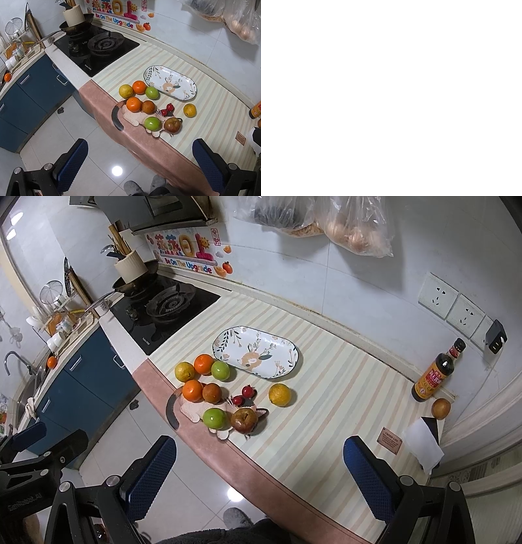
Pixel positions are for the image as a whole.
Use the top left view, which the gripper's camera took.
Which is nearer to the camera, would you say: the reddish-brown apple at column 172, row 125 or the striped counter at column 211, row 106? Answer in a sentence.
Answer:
Of the two, the reddish-brown apple at column 172, row 125 and the striped counter at column 211, row 106, the one nearest the camera is the reddish-brown apple.
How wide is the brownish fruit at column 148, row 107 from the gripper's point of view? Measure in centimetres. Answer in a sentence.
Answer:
To fit around the brownish fruit at column 148, row 107, the fingers should spread 5.5 cm.
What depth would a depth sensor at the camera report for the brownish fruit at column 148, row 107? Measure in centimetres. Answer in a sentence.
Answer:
From the lens, the brownish fruit at column 148, row 107 is about 51.0 cm away.
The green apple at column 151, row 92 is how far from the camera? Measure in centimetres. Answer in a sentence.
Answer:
The camera's distance to the green apple at column 151, row 92 comes out to 54.7 cm.
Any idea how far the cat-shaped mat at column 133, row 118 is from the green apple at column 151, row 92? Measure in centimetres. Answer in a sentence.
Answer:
The direct distance between the cat-shaped mat at column 133, row 118 and the green apple at column 151, row 92 works out to 13.3 cm.
